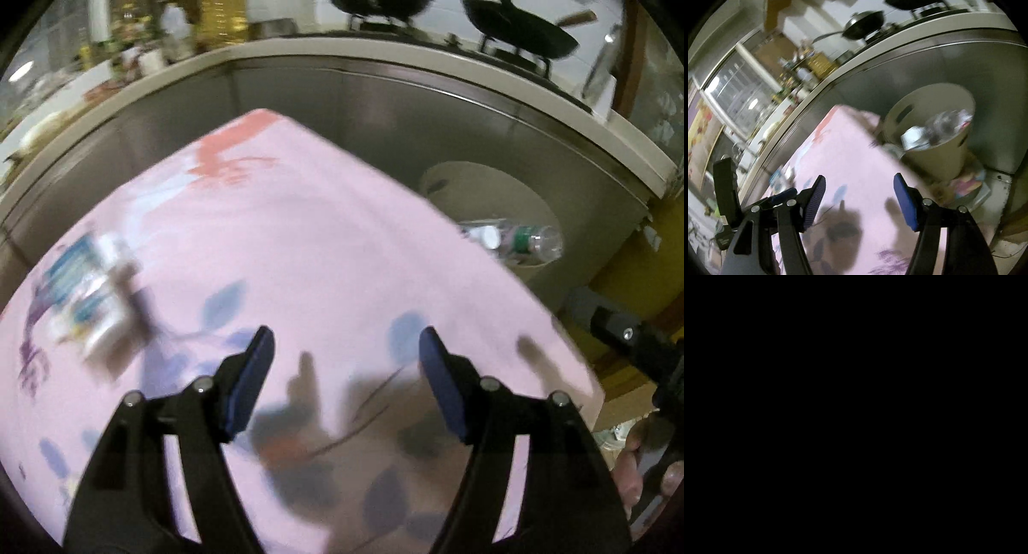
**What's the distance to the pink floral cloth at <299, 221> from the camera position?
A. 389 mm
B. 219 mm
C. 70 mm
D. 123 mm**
B

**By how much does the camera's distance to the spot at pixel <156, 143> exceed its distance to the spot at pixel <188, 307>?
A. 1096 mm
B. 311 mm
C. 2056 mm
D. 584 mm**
B

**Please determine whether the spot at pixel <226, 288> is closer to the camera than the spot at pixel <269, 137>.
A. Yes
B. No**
A

